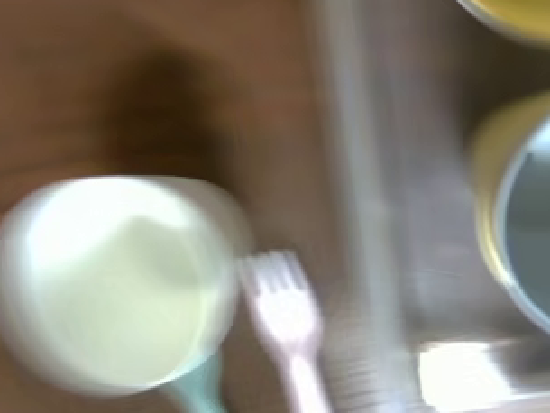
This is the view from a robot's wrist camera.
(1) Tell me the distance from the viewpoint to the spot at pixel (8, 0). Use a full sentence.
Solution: The spot at pixel (8, 0) sits 11.2 in from the camera.
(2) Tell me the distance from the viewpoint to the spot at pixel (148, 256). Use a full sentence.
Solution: The spot at pixel (148, 256) sits 9.7 in from the camera.
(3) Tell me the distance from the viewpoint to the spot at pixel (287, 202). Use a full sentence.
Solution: The spot at pixel (287, 202) sits 11.0 in from the camera.
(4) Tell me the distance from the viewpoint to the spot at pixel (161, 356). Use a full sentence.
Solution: The spot at pixel (161, 356) sits 8.6 in from the camera.
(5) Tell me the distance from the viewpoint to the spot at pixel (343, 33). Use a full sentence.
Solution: The spot at pixel (343, 33) sits 10.3 in from the camera.
